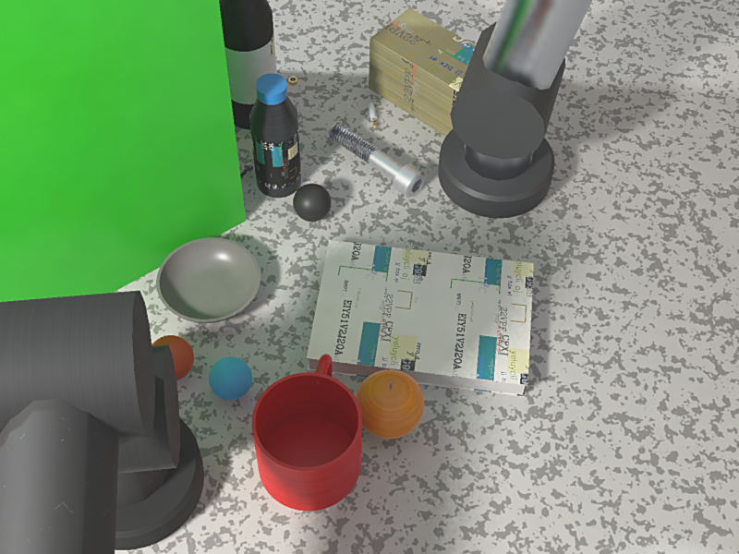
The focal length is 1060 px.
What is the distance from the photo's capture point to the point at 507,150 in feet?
3.388

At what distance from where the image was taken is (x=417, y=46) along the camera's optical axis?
1149mm

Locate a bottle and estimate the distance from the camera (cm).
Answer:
(275,138), 104.6 cm

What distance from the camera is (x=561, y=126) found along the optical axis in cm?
119.0

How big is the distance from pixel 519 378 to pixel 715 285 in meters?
0.244

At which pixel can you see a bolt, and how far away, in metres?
(379, 160), 1.123 metres

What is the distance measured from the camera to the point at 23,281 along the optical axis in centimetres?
95.5

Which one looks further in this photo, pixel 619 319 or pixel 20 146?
pixel 619 319

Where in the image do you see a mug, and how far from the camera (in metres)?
[308,438], 0.954 metres

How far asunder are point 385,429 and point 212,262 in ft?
0.872

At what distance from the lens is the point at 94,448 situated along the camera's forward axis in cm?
64.2

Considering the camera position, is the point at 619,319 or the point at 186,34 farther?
the point at 619,319

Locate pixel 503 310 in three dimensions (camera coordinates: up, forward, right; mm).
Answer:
(-32, 1016, 129)

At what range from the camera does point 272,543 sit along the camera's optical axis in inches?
35.43

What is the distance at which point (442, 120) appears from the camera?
1162 mm

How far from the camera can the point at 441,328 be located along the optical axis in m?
1.003

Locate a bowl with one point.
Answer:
[208,280]

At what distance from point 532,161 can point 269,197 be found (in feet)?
0.918

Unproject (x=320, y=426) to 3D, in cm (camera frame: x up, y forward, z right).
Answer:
(-13.5, 96.1, -4.5)

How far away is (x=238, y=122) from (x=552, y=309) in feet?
1.328

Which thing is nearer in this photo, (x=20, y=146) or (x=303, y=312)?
(x=20, y=146)
